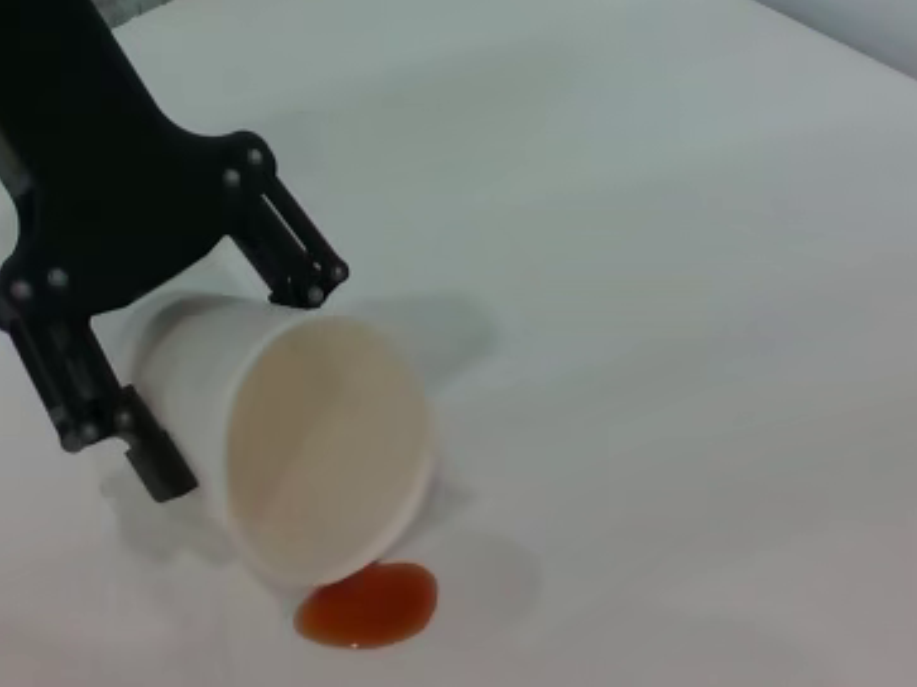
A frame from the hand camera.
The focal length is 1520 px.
What's your best estimate of how long the blob is? Answer: 0.037 metres
Estimate the camera's range to the blob. Answer: 0.418 metres
